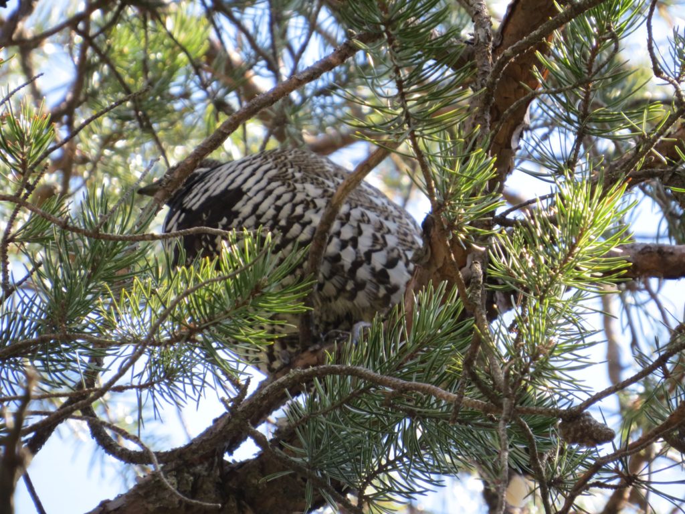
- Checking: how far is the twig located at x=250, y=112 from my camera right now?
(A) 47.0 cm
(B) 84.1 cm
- B
